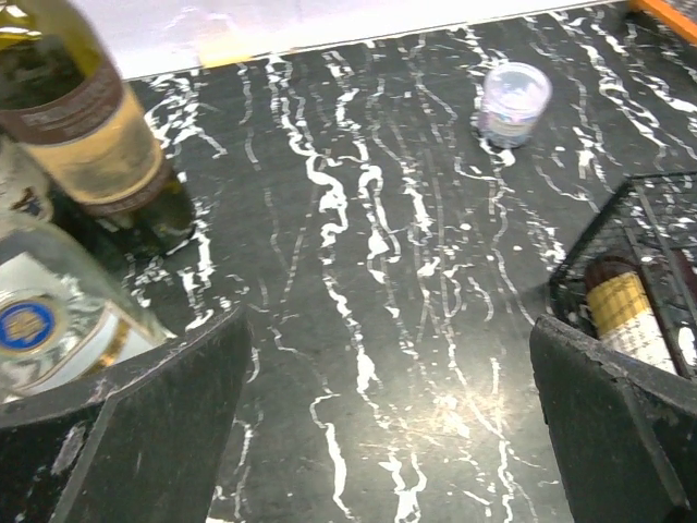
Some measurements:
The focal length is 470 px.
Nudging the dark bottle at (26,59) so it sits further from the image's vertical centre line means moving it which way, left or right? left
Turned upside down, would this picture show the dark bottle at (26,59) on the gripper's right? yes
